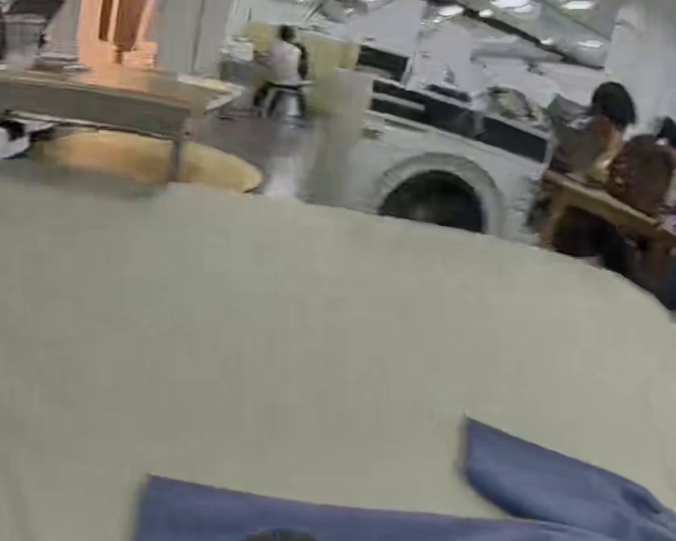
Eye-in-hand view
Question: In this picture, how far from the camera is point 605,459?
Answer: 404mm.

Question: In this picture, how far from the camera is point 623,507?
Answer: 330mm.

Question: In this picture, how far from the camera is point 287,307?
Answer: 508mm.

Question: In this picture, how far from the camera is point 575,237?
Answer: 2051mm.

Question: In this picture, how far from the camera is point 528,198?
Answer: 1345mm.

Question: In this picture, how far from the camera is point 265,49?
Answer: 5948mm.

